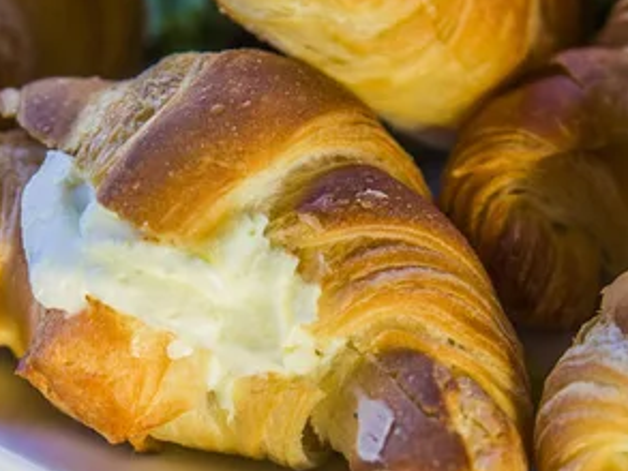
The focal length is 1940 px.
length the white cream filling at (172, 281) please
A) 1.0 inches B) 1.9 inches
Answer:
B
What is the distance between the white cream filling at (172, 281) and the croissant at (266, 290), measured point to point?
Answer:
0.6 inches
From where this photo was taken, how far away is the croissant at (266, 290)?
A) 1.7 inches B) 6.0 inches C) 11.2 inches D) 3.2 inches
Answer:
C
